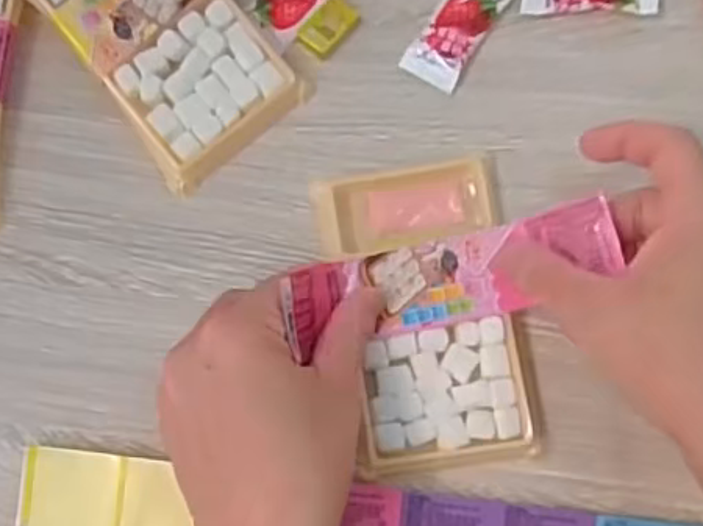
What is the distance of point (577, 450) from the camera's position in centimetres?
38.0

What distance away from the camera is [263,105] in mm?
404

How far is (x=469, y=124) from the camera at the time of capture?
410mm

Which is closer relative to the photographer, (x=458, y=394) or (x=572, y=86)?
(x=458, y=394)

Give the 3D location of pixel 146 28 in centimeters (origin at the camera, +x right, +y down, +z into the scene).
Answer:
(-9.4, -10.6, 39.7)

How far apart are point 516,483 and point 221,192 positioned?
18.4cm

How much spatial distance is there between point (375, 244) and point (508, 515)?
0.426ft

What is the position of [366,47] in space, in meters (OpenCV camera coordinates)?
(0.006, -0.100, 0.419)

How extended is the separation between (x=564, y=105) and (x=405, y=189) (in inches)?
3.18

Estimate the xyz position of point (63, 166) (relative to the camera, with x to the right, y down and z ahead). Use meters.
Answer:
(-0.136, -0.046, 0.405)

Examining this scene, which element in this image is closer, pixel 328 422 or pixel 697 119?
pixel 328 422

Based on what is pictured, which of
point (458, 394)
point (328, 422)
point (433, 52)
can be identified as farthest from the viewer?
point (433, 52)

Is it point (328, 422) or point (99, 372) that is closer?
point (328, 422)

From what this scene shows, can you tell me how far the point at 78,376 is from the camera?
0.381 metres

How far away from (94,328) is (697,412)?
24.7 cm

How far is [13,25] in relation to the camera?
41.0 centimetres

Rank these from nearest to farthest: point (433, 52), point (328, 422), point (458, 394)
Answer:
point (328, 422) < point (458, 394) < point (433, 52)

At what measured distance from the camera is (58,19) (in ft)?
1.294

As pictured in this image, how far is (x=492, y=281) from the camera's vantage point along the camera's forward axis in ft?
1.243

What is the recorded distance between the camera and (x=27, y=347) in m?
0.382

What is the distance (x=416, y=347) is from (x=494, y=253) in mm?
52

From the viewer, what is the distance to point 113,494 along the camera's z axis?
0.360 m

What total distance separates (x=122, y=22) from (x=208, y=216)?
0.310ft
